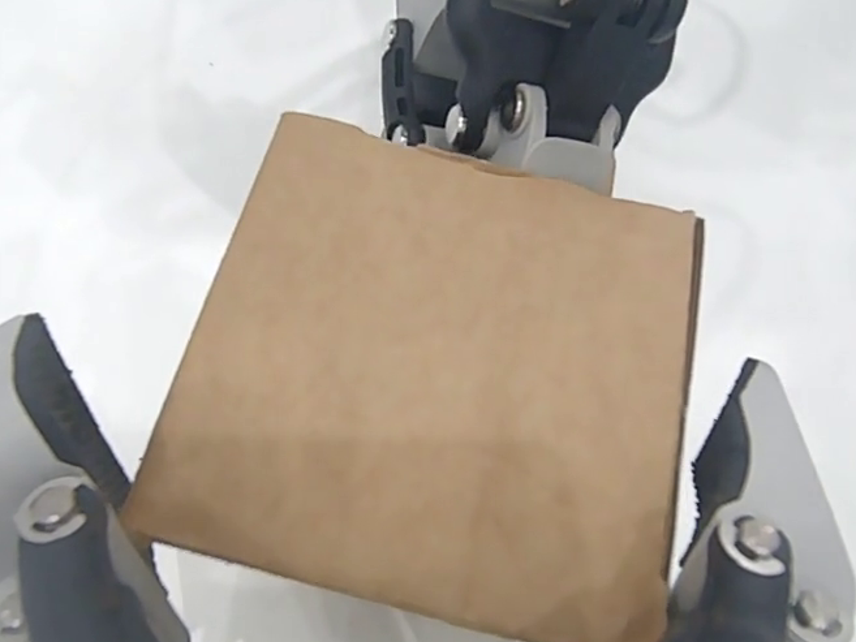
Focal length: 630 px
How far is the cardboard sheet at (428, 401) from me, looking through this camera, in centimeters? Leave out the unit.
9.7

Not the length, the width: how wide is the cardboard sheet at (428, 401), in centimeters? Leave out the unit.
8.0

